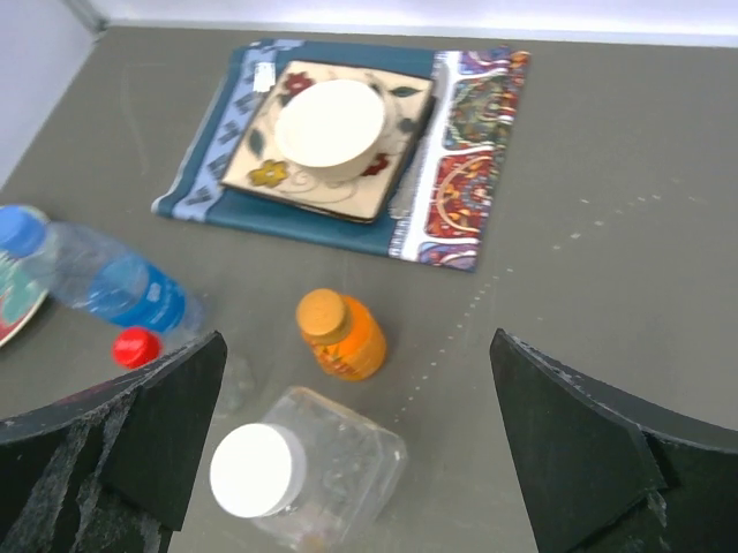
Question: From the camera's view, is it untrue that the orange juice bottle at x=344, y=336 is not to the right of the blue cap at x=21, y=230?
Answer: Yes.

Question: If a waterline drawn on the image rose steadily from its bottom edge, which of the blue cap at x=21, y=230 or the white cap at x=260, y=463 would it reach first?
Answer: The white cap.

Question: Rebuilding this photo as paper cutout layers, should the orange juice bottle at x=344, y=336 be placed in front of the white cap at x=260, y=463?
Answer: No.

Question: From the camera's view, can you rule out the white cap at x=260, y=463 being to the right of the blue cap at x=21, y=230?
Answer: No.

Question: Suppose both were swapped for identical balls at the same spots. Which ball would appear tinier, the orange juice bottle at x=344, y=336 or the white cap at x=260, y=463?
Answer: The orange juice bottle.

